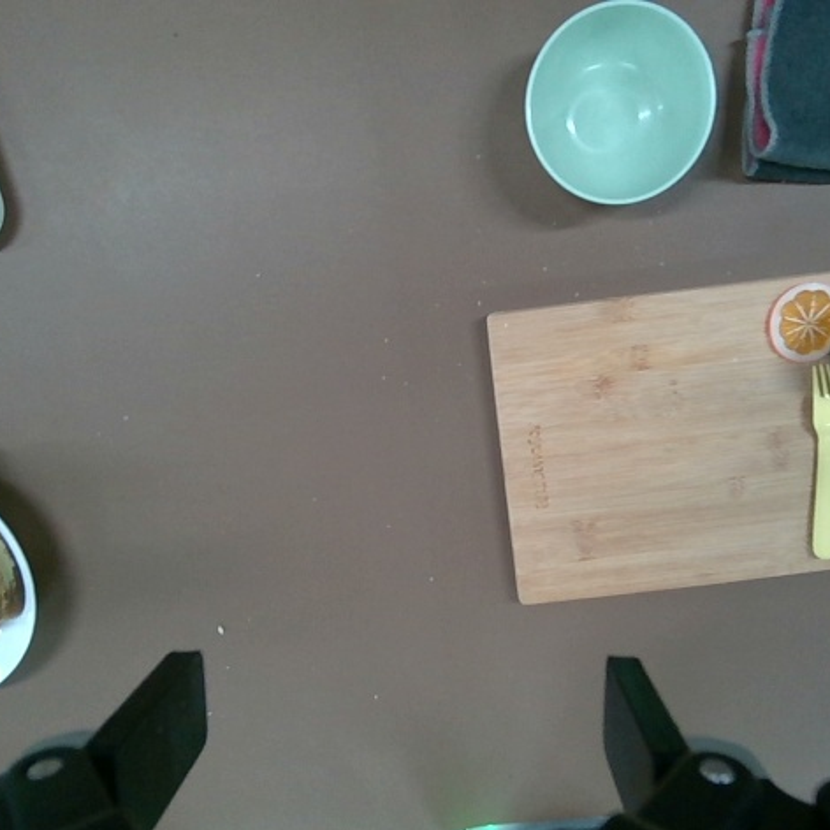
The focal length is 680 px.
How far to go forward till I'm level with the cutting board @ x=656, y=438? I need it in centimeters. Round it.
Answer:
36 centimeters along the approach axis.
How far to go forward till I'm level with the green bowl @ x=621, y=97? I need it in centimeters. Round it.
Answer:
33 centimeters along the approach axis.
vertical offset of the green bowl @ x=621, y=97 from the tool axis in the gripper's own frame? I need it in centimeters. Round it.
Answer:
The gripper should go 25 centimeters up.
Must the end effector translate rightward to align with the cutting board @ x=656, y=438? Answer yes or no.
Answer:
Yes
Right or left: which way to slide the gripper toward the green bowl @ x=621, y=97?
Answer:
Looks like right.
